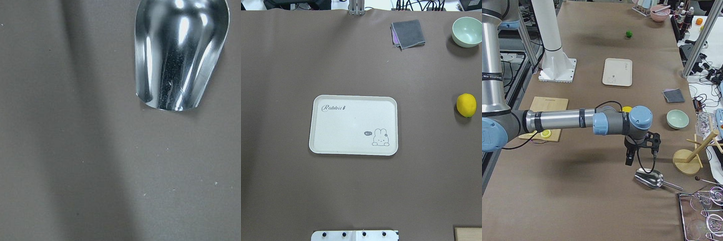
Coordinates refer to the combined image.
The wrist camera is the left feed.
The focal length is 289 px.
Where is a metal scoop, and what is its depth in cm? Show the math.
Position in the image: (181, 54)
Endpoints: (136, 16), (227, 35)
Span in pixels = √((227 − 136)² + (35 − 16)²) = 93 px
Physical span ≈ 10.0 cm
Depth = focal length × physical span / span in pixels = 289 × 10.0 / 93 = 31.1 cm
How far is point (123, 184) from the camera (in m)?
0.342
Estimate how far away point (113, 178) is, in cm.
34.3
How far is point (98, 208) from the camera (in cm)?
34.4
